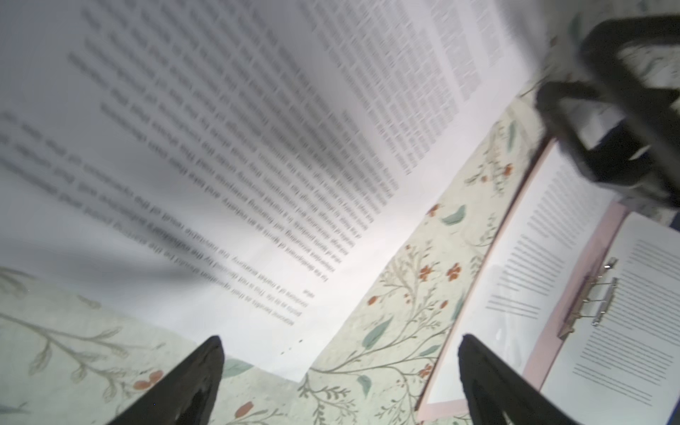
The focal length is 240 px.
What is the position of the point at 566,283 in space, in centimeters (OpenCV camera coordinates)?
(31.6, 9.2, 33.1)

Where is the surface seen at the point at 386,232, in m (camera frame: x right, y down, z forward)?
(0.031, 0.013, 0.160)

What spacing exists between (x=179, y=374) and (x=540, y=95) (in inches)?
10.99

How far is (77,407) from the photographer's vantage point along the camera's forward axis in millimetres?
104

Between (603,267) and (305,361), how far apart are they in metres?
0.444

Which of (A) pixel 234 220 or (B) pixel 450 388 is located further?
(B) pixel 450 388

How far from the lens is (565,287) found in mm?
333

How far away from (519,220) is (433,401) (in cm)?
19.1

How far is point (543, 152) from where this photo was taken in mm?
222

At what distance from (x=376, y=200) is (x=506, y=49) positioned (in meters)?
0.138

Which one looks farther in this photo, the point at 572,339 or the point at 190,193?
the point at 572,339

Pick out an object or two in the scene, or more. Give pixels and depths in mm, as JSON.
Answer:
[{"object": "folder", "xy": [603, 235], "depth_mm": 343}, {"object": "files", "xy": [235, 154], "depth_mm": 107}]

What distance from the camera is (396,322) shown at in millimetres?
188

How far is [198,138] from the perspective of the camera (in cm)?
9.9

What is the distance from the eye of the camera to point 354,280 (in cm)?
15.8

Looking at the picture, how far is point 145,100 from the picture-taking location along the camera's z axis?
0.089 metres

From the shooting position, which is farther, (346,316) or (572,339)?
(572,339)

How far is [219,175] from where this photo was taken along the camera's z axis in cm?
10.6
